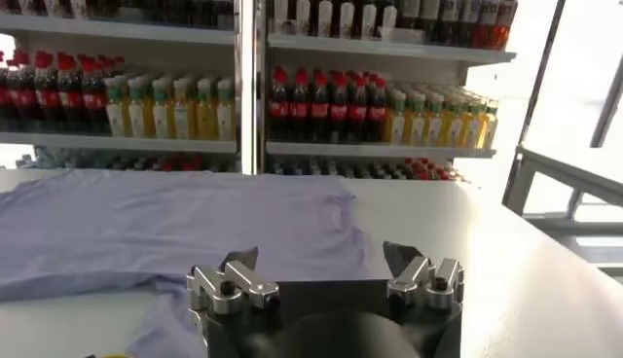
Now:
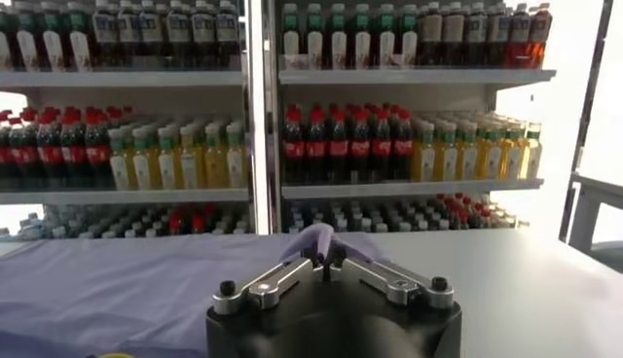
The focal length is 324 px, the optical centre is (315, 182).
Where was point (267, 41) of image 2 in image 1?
[258, 4]
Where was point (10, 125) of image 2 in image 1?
[7, 67]
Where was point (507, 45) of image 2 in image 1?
[477, 26]
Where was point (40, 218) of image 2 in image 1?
[33, 160]
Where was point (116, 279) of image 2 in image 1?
[137, 196]
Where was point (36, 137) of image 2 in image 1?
[33, 81]
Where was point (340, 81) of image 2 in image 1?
[324, 48]
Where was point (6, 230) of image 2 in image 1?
[4, 167]
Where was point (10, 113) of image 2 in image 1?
[3, 54]
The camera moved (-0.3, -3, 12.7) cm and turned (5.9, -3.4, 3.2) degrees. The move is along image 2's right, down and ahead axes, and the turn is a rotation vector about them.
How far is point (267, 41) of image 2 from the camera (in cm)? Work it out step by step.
Same point in image 1: (258, 4)
Lens distortion: small
Without the rotation = (258, 4) rotated by (-5.9, 3.4, -3.2) degrees = (272, 49)
Disparity in y = 49 - 41 = 8 px, too small to triangulate
Depth ≈ 90.7 cm
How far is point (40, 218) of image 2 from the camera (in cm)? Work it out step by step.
Same point in image 1: (33, 160)
Lens distortion: small
Without the rotation = (33, 160) rotated by (-5.9, 3.4, -3.2) degrees = (65, 208)
Disparity in x = 65 - 40 = 25 px
Pixels from centre = 65 - 315 = -250 px
Depth = (focal length * move right - pixels from centre * move ahead) / disparity = (324 * (-0.3) - (-250) * 12.7) / 25 = (-97.2 - (-3175)) / 25 = 3077.8 / 25 = 123.1 cm
